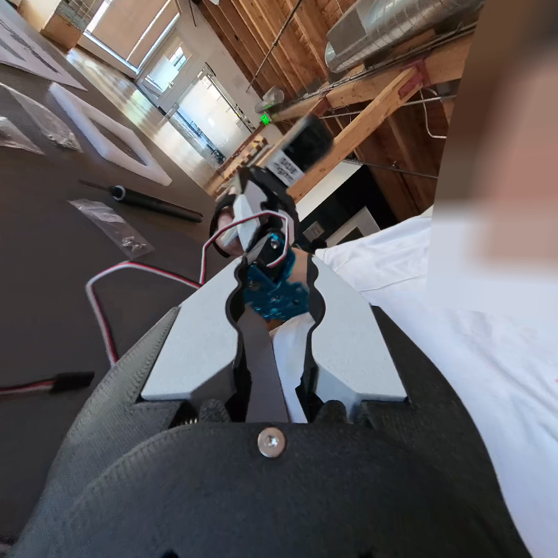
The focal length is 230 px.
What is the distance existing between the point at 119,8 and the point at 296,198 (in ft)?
19.254

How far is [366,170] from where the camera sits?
4.736 meters

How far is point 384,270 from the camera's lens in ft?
0.937

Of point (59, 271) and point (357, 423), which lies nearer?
point (357, 423)

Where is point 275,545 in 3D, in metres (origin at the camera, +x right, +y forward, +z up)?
(-0.001, 0.038, -0.043)

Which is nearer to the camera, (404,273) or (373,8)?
(404,273)

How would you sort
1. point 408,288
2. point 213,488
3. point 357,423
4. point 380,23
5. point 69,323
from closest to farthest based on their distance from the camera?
point 213,488 < point 357,423 < point 69,323 < point 408,288 < point 380,23

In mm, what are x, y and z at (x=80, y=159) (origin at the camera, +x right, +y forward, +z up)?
(-205, 242, 123)

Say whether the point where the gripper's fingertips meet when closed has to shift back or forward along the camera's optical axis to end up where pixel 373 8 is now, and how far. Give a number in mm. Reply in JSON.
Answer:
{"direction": "forward", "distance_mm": 1857}

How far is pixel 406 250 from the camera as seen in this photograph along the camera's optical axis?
11.49 inches

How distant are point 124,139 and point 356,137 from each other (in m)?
2.461

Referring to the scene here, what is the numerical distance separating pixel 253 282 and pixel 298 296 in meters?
0.034

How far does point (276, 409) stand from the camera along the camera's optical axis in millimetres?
220

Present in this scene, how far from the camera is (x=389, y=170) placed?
413.1 centimetres

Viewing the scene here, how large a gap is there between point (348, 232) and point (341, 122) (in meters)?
2.099

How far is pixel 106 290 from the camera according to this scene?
159 mm

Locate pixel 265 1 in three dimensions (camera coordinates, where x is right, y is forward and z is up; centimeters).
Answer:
(-22.8, 403.8, 478.5)

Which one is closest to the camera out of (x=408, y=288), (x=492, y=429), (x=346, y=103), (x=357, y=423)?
(x=357, y=423)

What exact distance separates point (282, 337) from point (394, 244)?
19.3cm

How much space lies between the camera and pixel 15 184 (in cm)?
15.9

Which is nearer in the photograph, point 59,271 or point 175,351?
point 175,351

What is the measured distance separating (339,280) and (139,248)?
194mm

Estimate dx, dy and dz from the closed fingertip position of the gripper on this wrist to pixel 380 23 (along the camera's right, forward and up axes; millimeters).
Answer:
(857, 1816, 2138)

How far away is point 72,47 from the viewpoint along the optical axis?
4.321m

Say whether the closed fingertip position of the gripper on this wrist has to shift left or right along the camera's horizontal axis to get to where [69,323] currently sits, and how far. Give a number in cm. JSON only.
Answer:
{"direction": "left", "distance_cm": 11.2}

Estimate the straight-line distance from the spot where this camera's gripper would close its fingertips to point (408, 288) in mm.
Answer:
174

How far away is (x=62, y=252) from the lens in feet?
0.502
